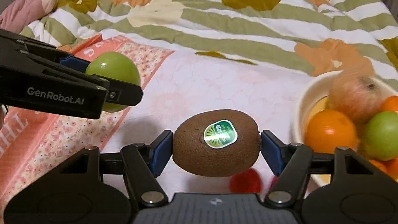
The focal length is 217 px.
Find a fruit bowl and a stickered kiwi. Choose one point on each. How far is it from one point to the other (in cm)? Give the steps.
Fruit bowl: pixel (308, 92), depth ≈ 24.5 cm
Stickered kiwi: pixel (216, 142), depth ≈ 12.1 cm
Offset in the image plane ≈ 11.5 cm
Depth offset = 24.5 - 12.1 = 12.4 cm
Distance = √(offset in the image plane² + depth offset²) = √(11.5² + 12.4²) = 16.9 cm
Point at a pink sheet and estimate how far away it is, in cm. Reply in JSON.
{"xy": [189, 84], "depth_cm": 30.4}
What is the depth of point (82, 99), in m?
0.100
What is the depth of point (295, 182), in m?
0.065
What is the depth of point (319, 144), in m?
0.188
